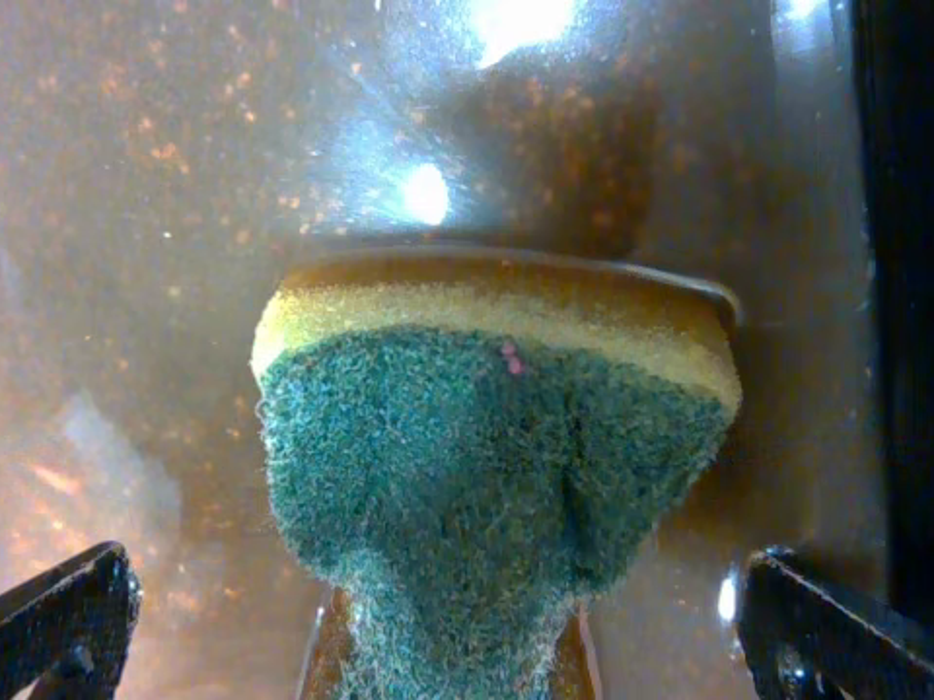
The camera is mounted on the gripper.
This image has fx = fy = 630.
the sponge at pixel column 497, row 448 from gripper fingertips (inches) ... 1.2
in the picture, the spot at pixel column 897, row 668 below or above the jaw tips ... below
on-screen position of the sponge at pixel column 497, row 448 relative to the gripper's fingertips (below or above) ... above
